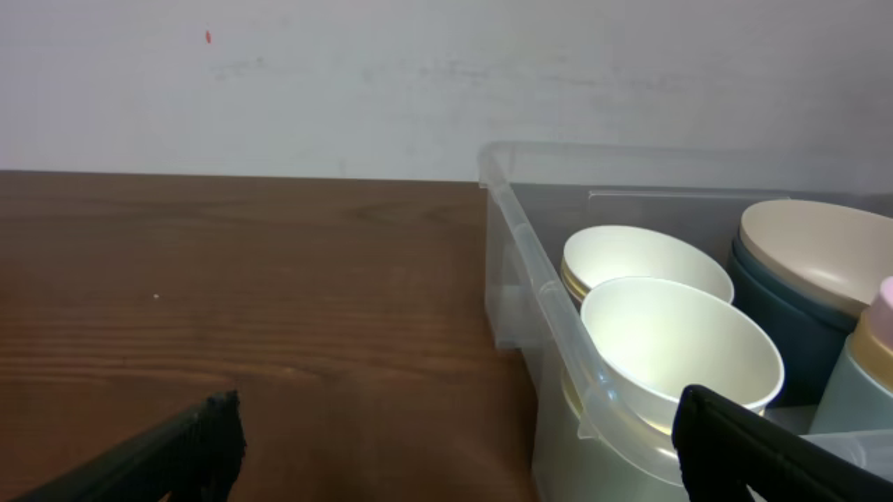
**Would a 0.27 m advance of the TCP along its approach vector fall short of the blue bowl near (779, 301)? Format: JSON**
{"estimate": false}

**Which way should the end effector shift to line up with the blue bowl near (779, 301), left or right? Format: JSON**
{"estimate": "right"}

